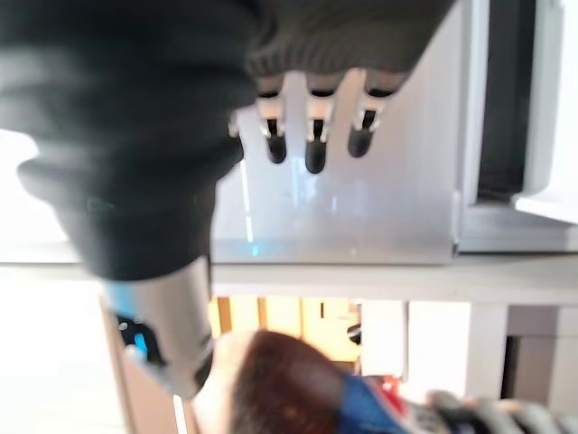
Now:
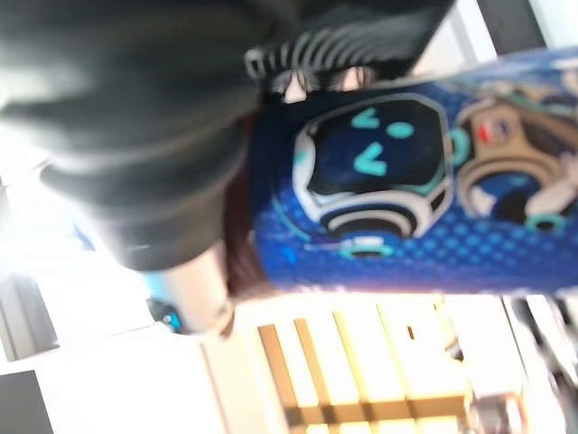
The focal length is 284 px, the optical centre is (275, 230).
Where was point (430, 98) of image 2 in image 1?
moved
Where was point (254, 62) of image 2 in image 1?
on the gripper
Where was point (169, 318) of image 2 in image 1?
on the gripper
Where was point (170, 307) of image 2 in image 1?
on the gripper
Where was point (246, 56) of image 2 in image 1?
on the gripper
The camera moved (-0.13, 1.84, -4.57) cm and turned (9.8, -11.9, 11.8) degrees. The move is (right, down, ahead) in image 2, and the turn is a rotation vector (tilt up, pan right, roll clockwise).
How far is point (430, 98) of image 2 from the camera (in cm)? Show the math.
Same point in image 1: it moved, so can't triangulate
Depth by eye ≈ 6.6 cm
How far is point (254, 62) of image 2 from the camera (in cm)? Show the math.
Same point in image 1: it moves with the camera, so can't triangulate
Depth by eye ≈ 6.1 cm
